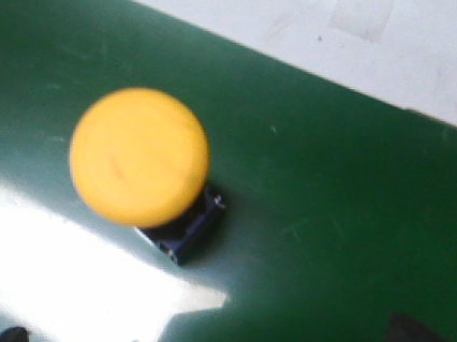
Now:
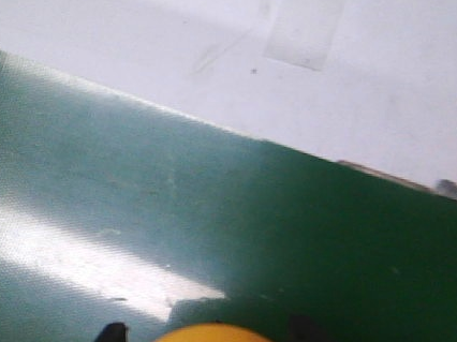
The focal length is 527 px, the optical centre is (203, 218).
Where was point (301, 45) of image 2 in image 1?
[362, 19]
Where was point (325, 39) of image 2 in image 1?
[383, 14]
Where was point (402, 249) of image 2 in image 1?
[456, 182]
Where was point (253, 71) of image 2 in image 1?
[319, 39]
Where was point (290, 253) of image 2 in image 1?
[362, 181]
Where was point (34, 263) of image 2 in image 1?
hidden
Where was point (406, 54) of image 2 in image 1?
[454, 33]
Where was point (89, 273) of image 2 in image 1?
hidden
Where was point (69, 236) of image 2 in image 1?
hidden
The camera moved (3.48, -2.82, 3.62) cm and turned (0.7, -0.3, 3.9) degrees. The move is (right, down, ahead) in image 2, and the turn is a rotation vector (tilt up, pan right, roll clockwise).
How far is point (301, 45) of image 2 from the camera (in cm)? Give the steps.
Match in image 1: (362, 19)
Lens distortion: small
Without the rotation = (362, 19) rotated by (-0.7, 0.3, -3.9) degrees = (351, 16)
Parallax in x = 351 - 301 = 50 px
Pixels from centre = 351 - 203 = 148 px
Depth = (focal length × move right - pixels from centre × move ahead) / parallax = (527 × 3.48 - 148 × 3.62) / 50 = (1833.96 - 535.76) / 50 = 1298.2 / 50 = 26.0 cm
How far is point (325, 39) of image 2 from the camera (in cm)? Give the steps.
Match in image 1: (383, 14)
Lens distortion: small
Without the rotation = (383, 14) rotated by (-0.7, 0.3, -3.9) degrees = (371, 9)
Parallax in x = 371 - 325 = 46 px
Pixels from centre = 371 - 203 = 168 px
Depth = (focal length × move right - pixels from centre × move ahead) / parallax = (527 × 3.48 - 168 × 3.62) / 46 = (1833.96 - 608.16) / 46 = 1225.8 / 46 = 26.6 cm
